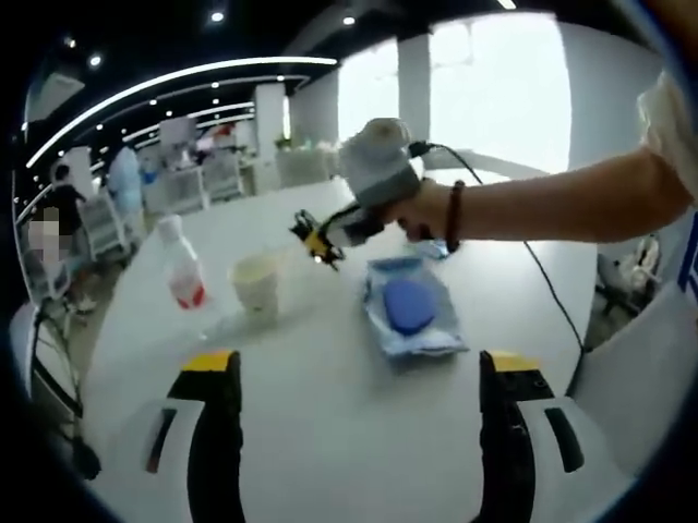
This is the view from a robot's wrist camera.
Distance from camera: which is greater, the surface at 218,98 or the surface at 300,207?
It's the surface at 218,98.
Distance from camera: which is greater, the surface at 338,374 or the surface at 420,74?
It's the surface at 420,74.
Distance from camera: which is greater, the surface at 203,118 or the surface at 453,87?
It's the surface at 203,118.
